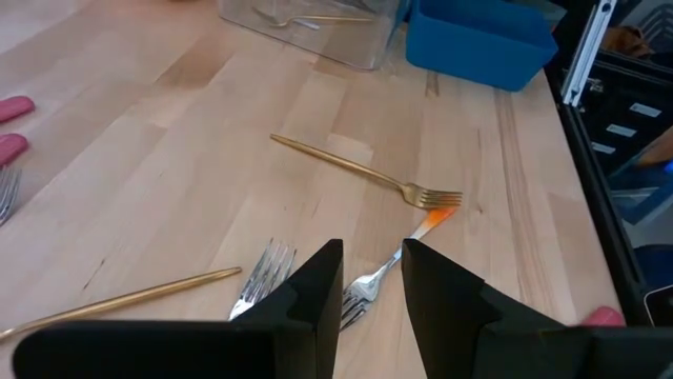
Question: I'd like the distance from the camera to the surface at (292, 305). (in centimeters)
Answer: Estimated at 6.3 centimeters.

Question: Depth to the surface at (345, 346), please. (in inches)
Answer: Depth: 8.8 inches.

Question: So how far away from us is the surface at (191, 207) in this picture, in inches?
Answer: It's roughly 10.5 inches from the lens.

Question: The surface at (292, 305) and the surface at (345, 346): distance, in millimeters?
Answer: Straight line: 180 millimeters.

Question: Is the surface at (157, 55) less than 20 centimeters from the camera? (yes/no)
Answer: No.

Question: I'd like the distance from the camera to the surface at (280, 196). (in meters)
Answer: About 0.288 meters from the camera.

